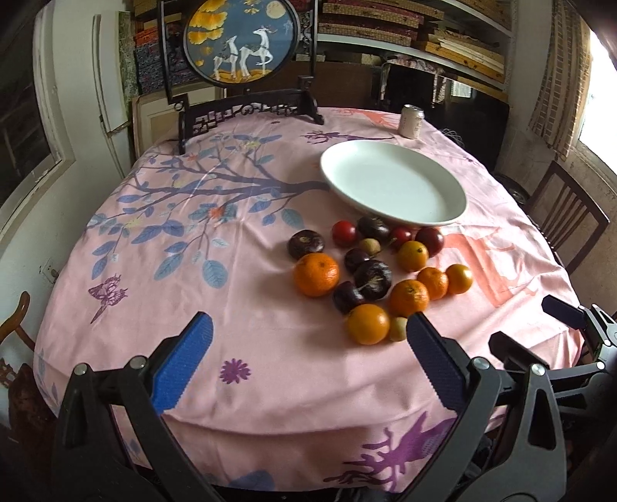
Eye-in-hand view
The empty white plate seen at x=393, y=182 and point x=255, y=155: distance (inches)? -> I'd say 10.7 in.
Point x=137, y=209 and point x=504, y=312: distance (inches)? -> I'd say 22.3 in.
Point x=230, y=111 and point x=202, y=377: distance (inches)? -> I'd say 23.7 in.
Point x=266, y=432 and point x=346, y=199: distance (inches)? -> I'd say 10.7 in.
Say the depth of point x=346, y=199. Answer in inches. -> Close to 11.9 in.
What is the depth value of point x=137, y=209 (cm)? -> Maybe 33.2 cm.
